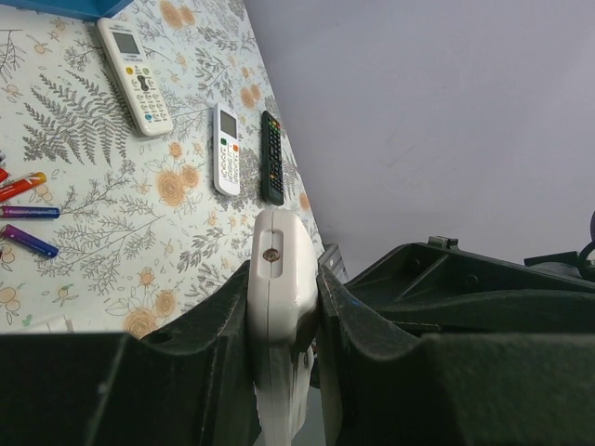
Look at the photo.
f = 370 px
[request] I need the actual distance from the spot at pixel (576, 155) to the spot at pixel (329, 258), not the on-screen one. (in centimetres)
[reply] 49.2
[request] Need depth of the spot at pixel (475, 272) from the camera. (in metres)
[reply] 0.174
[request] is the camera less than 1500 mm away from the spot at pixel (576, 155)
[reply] Yep.
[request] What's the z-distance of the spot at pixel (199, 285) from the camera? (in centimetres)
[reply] 46.5
